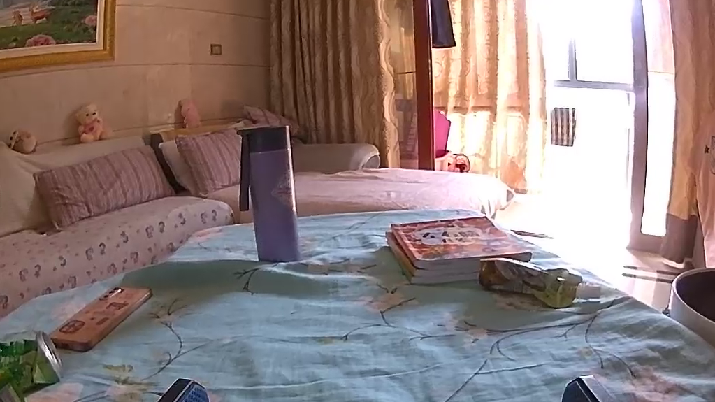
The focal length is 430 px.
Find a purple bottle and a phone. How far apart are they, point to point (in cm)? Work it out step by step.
Purple bottle: at (270, 203), depth ~ 56.5 cm
Phone: at (102, 317), depth ~ 43.0 cm
Gap across the image ~ 23.0 cm
Depth gap = 56.5 - 43.0 = 13.5 cm
Straight-line distance = sqrt(gap across the image**2 + depth gap**2) = sqrt(23.0**2 + 13.5**2) = 26.7 cm
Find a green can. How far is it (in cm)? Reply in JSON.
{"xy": [22, 358], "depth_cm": 29.0}
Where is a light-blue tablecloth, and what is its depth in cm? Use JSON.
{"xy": [402, 379], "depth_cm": 33.2}
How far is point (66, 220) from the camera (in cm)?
155.6
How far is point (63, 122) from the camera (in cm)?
177.4
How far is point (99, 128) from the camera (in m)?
1.92
